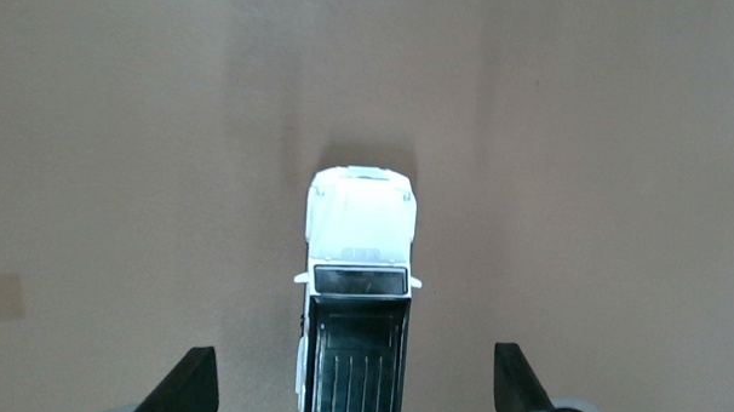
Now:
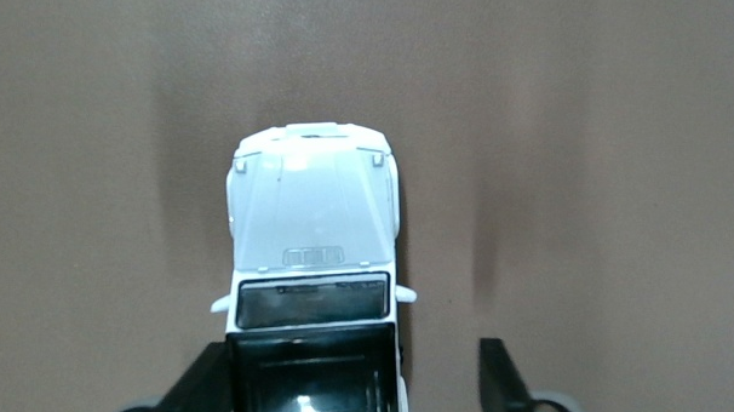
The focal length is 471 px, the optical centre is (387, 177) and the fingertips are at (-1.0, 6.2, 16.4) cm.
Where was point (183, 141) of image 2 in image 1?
[260, 170]
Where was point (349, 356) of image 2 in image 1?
[382, 315]
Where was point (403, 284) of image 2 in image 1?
[413, 276]
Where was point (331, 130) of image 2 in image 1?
[377, 173]
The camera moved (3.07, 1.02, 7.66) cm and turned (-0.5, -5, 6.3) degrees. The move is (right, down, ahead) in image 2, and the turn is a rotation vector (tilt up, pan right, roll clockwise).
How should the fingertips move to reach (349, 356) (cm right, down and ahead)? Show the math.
Match in image 1: (382, 315)
Lens distortion: small
Without the rotation = (382, 315) rotated by (0.5, 5, -6.3) degrees = (438, 309)
Shift in x = 438 − 349 = 89 px
Pixels from centre = 438 − 387 = 51 px
Depth = (focal length × move right − pixels from centre × move ahead) ÷ shift = (471 × 3.07 − 51 × 7.66) ÷ 89 = (1445.97 − 390.66) ÷ 89 = 1055.31 ÷ 89 = 11.9 cm
Right of the camera = (x − centre x) × depth ÷ focal length = (349 − 387) × 11.9 ÷ 471 = -1.0 cm
Down from the camera = (y − centre y) × depth ÷ focal length = (356 − 177) × 11.9 ÷ 471 = 4.5 cm
Offset = (right, down, depth) − fingertips = (-1.0, 4.5, 11.9) − (-1.0, 6.2, 16.4) = (0.0, -1.7, -4.5) cm
Would the fingertips close on that exact spot? no
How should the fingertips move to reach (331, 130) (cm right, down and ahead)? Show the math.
Match in image 1: (377, 173)
Lens distortion: small
Without the rotation = (377, 173) rotated by (0.5, 5, -6.3) degrees = (417, 168)
Shift in x = 417 − 331 = 86 px
Pixels from centre = 417 − 387 = 30 px
Depth = (focal length × move right − pixels from centre × move ahead) ÷ shift = (471 × 3.07 − 30 × 7.66) ÷ 86 = (1445.97 − 229.8) ÷ 86 = 1216.17 ÷ 86 = 14.1 cm
Right of the camera = (x − centre x) × depth ÷ focal length = (331 − 387) × 14.1 ÷ 471 = -1.7 cm
Down from the camera = (y − centre y) × depth ÷ focal length = (130 − 177) × 14.1 ÷ 471 = -1.4 cm
Offset = (right, down, depth) − fingertips = (-1.7, -1.4, 14.1) − (-1.0, 6.2, 16.4) = (-0.7, -7.6, -2.3) cm
Would the fingertips close on that exact spot? no
